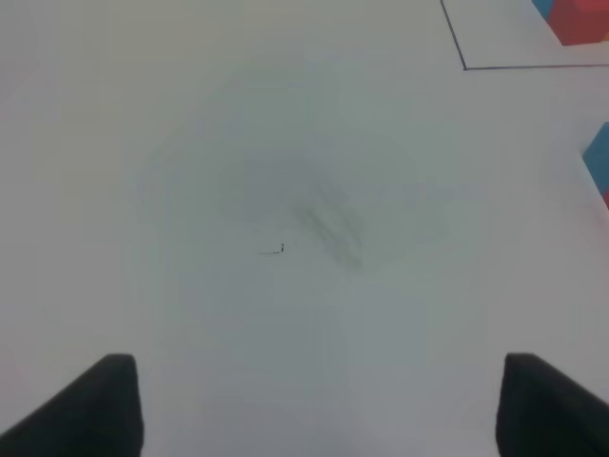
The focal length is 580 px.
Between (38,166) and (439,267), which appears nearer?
(439,267)

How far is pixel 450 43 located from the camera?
52.9 cm

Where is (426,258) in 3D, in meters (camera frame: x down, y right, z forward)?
(0.023, 0.085, 0.399)

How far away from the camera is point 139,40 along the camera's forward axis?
1.721 feet

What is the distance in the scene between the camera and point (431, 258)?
0.399m

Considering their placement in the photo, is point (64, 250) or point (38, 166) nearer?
point (64, 250)

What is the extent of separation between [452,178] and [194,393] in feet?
0.797

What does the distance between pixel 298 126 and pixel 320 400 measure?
22.3 centimetres

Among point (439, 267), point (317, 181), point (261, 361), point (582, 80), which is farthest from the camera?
point (582, 80)

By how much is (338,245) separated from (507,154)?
0.160 m

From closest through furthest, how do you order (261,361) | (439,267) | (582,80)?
(261,361), (439,267), (582,80)

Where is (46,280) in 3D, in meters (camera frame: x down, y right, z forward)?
(0.036, -0.169, 0.384)

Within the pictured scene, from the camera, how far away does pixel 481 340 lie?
36.6 centimetres

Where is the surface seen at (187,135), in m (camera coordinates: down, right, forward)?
(-0.071, -0.091, 0.460)

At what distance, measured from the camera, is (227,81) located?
0.496 meters

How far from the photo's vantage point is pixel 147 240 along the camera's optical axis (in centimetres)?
40.3

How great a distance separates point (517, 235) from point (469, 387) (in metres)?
0.121

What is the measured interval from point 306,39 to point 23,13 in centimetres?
26.6

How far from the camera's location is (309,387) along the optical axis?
0.346 metres

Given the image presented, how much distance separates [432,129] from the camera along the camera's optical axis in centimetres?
46.9

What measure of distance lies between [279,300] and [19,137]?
0.249 meters

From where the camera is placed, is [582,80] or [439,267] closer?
[439,267]

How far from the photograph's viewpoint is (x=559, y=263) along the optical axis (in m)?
0.400
